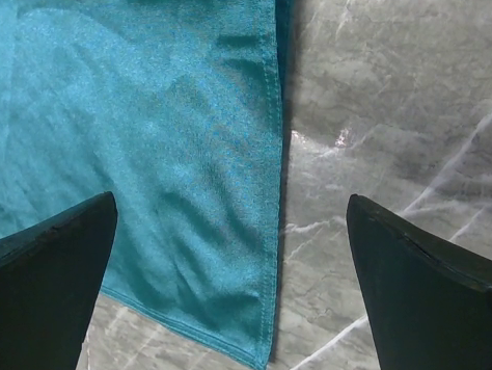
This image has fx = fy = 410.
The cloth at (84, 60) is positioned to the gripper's left.
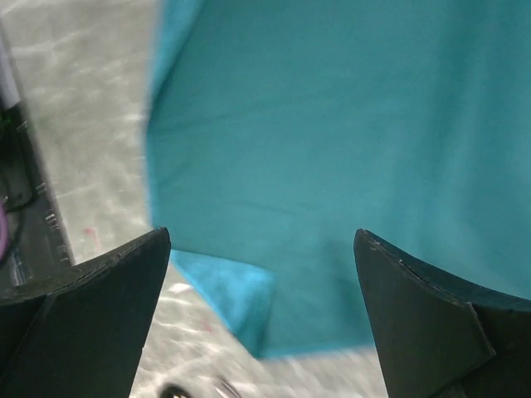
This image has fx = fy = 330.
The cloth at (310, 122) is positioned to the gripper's right.
